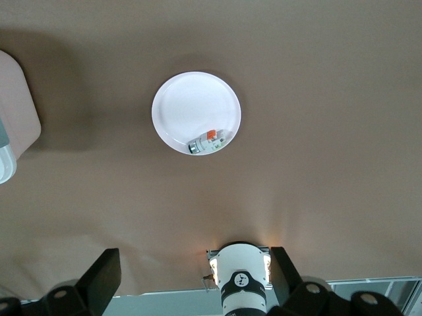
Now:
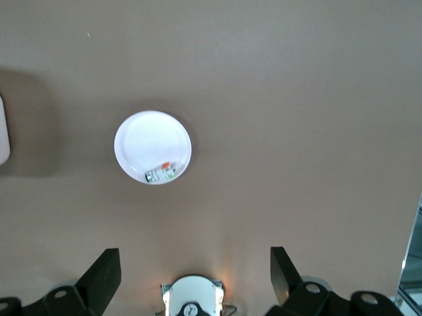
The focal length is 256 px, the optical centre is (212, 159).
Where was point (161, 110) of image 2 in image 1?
[204, 70]
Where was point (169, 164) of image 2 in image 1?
[215, 133]
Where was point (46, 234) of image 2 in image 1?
[90, 207]
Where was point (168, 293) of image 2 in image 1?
[215, 259]
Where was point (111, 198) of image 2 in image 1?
[152, 170]
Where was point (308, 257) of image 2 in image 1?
[364, 224]
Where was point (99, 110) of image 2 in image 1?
[131, 74]
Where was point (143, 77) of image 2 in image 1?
[181, 28]
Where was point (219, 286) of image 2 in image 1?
[267, 252]
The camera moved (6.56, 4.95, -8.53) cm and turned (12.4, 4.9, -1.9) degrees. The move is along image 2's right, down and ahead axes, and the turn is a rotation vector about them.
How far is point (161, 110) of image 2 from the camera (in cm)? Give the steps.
Match in image 1: (204, 70)
Lens distortion: small
Corrected for the turn = (204, 70) rotated by (-12.4, -4.9, 1.9) degrees = (185, 128)
Parallax in x = 185 − 161 = 24 px
Pixels from centre = 185 − 212 = -27 px
Depth = (focal length × move right − pixels from centre × move ahead) / parallax = (256 × 6.56 − (-27) × (-8.53)) / 24 = (1679.36 − 230.31) / 24 = 1449.05 / 24 = 60.4 cm
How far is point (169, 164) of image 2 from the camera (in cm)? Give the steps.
Match in image 1: (215, 133)
Lens distortion: small
Corrected for the turn = (215, 133) rotated by (-12.4, -4.9, 1.9) degrees = (193, 188)
Parallax in x = 193 − 169 = 24 px
Pixels from centre = 193 − 212 = -19 px
Depth = (focal length × move right − pixels from centre × move ahead) / parallax = (256 × 6.56 − (-19) × (-8.53)) / 24 = (1679.36 − 162.07) / 24 = 1517.29 / 24 = 63.2 cm
